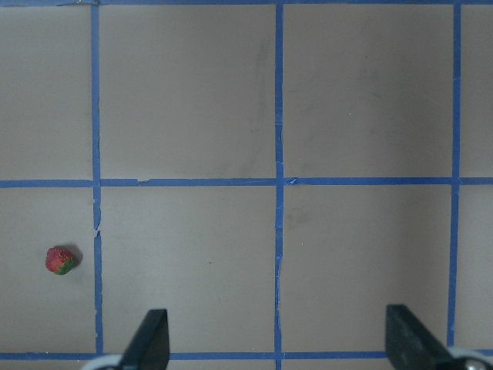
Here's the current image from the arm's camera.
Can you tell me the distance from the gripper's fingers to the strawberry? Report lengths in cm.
38.7 centimetres

